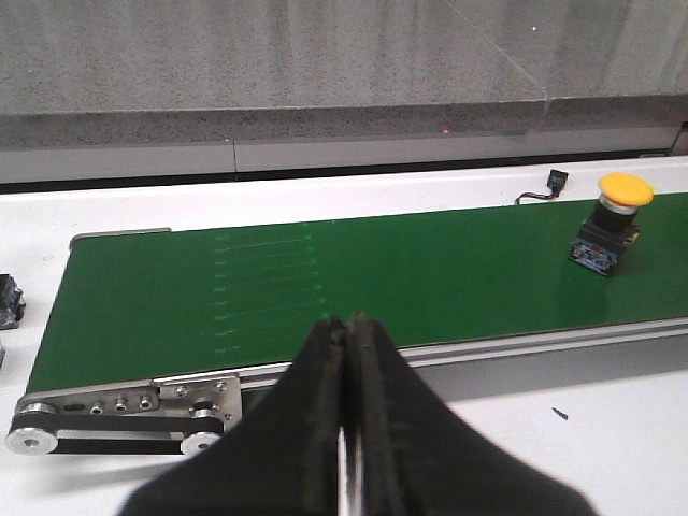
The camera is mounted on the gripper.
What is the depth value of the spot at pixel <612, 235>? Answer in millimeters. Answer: about 408 millimeters
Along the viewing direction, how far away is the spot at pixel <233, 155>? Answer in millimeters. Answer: about 617 millimeters
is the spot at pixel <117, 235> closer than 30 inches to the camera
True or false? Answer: true
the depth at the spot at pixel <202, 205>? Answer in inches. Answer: about 23.3 inches
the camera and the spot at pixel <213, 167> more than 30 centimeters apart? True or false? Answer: true
